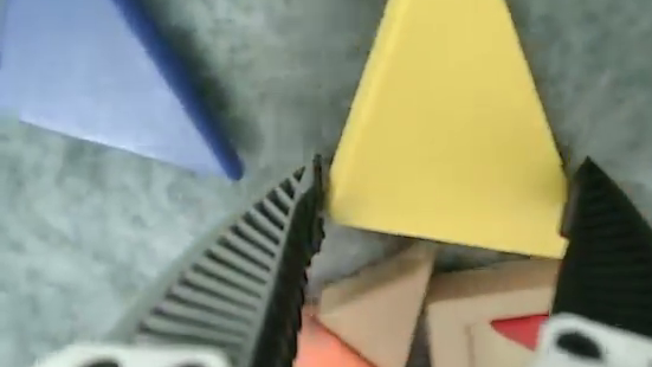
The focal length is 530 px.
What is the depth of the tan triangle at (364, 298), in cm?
13.4
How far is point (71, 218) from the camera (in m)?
0.125
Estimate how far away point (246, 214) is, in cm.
10.2
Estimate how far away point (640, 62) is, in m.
0.113
